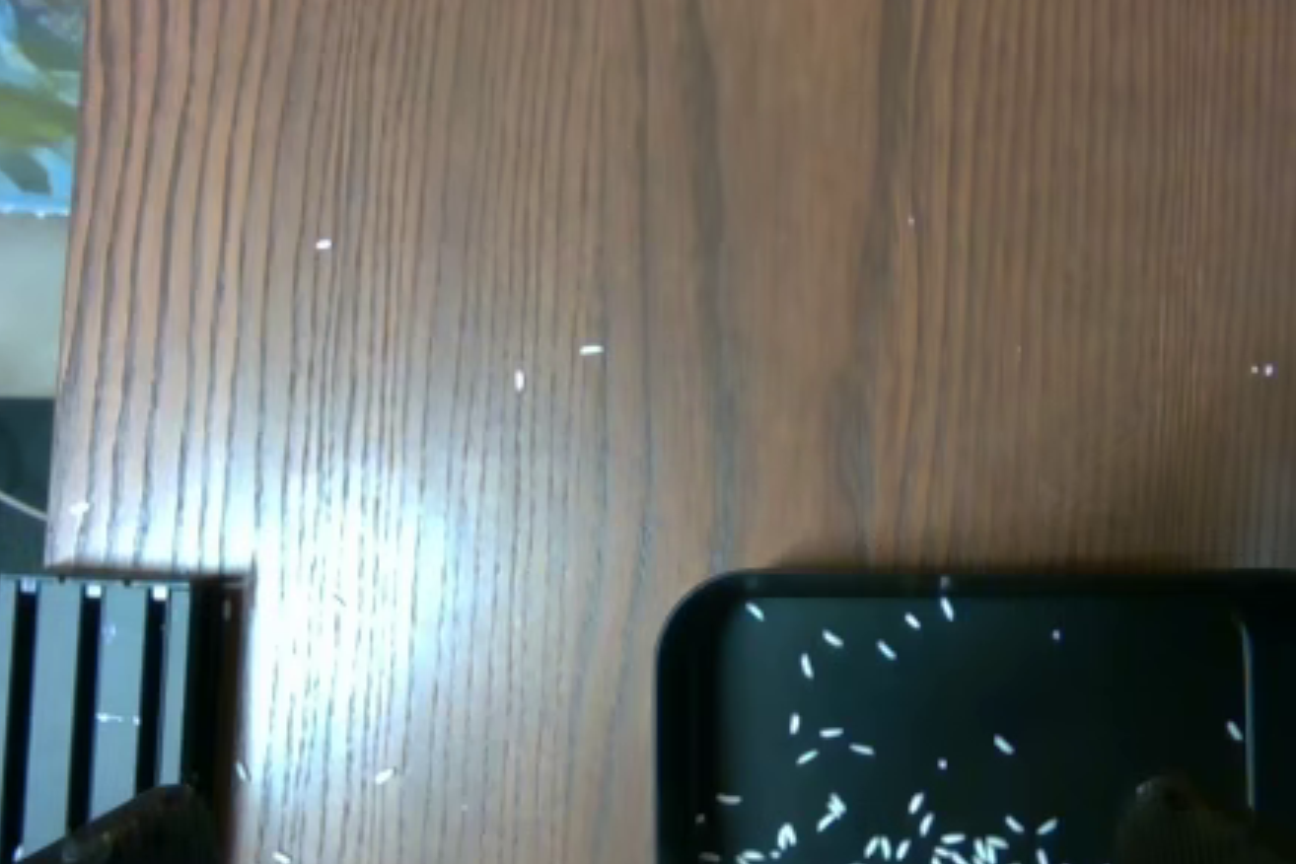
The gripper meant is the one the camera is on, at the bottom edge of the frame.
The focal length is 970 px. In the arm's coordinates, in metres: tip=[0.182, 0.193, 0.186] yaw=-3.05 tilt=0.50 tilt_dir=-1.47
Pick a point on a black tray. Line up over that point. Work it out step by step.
Black tray: pixel (1114, 670)
Going straight down, the gripper lands at: (668, 646)
Gap right in the picture ≈ 0.134 m
Gap up in the picture ≈ -0.009 m
Picture right, in the arm's axes = (cos(yaw), sin(yaw)) = (cos(-3.05), sin(-3.05)) = (-0.996, -0.091)
Picture up, in the arm's axes = (-sin(yaw), cos(yaw)) = (0.091, -0.996)
Move = gap right * picture right + gap up * picture up = 0.134 * (-0.996, -0.091) + (-0.009) * (0.091, -0.996) = (-0.134, -0.003) m
Target = tip + move = (0.182, 0.193) + (-0.134, -0.003) = (0.048, 0.190) m
Distance to move = sqrt((-0.134)^2 + (-0.003)^2) = 0.134 m
Lined up before moving (within 0.02 m)? 0.134 >= 0.02, so no
